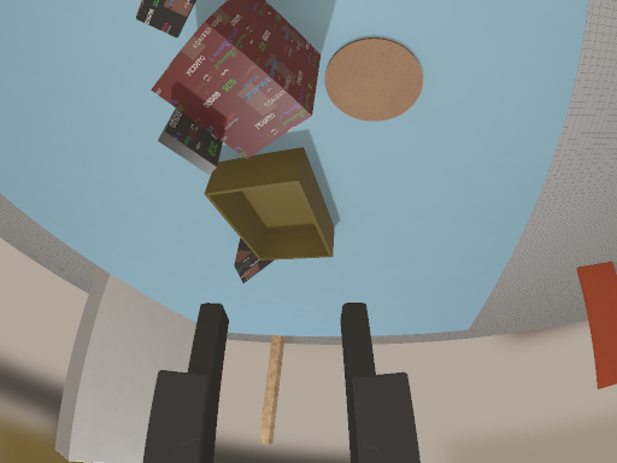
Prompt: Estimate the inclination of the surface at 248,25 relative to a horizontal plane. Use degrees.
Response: 90°

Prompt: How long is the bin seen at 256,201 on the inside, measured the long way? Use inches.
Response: 7.0 inches

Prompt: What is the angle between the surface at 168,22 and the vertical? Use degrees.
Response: 90°

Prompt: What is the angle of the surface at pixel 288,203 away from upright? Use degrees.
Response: 90°

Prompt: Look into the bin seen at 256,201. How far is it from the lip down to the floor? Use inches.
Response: 2.0 inches

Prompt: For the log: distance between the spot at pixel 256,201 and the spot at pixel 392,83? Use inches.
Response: 10.9 inches

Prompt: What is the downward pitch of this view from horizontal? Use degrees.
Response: 32°

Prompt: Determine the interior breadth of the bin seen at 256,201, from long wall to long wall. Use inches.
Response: 4.7 inches

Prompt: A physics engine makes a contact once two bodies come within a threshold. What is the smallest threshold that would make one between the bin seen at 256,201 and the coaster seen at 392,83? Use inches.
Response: 3.0 inches

